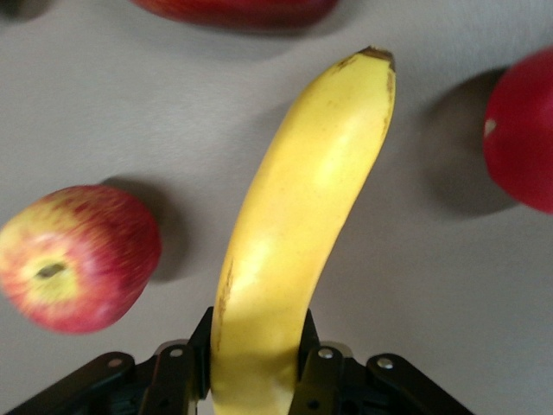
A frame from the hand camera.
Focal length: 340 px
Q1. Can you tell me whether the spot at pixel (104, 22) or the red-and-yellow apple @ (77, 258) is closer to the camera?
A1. the red-and-yellow apple @ (77, 258)

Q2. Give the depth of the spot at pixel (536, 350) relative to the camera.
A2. 21.6 cm

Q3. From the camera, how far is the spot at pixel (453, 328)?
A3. 21.6 cm

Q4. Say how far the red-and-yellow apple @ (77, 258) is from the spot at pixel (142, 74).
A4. 10.5 cm

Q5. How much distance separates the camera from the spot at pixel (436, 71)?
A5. 17.3 cm

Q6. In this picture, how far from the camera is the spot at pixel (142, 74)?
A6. 18.5 cm

